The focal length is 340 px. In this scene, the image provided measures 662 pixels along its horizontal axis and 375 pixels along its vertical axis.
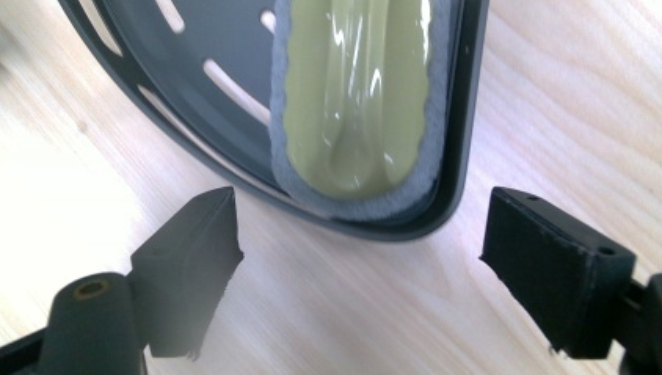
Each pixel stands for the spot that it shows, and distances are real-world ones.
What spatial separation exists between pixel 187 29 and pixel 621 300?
8.20 inches

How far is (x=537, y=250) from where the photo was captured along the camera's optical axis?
7.7cm

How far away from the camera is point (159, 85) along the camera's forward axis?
183 millimetres

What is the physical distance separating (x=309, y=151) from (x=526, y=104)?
11.6 centimetres

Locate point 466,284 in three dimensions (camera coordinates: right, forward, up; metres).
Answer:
(0.072, 0.180, -0.052)

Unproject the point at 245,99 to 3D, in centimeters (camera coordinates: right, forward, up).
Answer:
(-4.6, 18.4, 4.7)

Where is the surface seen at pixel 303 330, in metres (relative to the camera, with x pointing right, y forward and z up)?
(-0.015, 0.188, -0.079)

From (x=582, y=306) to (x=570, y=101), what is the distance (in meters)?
0.144

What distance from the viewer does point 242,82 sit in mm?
183

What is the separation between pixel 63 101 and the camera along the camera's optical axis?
0.629 ft

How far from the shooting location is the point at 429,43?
0.468 feet

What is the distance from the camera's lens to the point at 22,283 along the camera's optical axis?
0.198m

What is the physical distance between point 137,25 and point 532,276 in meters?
0.215

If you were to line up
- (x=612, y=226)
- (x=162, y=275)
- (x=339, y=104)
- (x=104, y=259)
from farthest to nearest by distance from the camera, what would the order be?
(x=104, y=259)
(x=612, y=226)
(x=339, y=104)
(x=162, y=275)

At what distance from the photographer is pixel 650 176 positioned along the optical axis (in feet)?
0.558

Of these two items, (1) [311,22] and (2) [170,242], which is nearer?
(2) [170,242]

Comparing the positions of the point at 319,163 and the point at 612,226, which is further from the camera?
the point at 612,226

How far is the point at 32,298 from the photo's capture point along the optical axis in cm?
19.8

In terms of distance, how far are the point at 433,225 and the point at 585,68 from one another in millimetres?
112

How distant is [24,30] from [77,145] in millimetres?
71

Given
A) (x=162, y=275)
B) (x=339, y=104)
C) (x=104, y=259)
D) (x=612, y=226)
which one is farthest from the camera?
(x=104, y=259)

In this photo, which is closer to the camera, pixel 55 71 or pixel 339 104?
pixel 339 104

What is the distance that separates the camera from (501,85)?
0.569 feet
